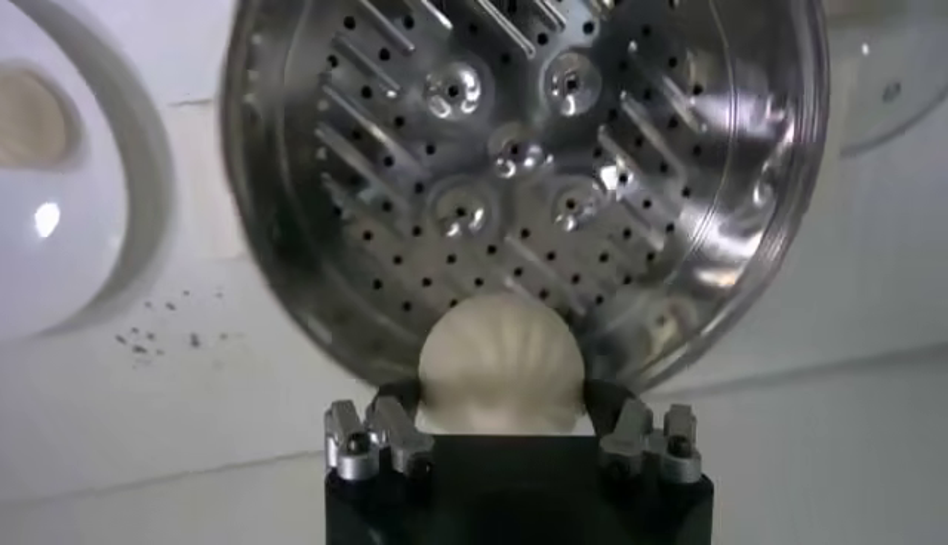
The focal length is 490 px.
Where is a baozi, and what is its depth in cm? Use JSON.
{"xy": [499, 359], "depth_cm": 22.9}
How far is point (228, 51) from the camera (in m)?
0.210
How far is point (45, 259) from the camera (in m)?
0.443
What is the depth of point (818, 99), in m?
0.246
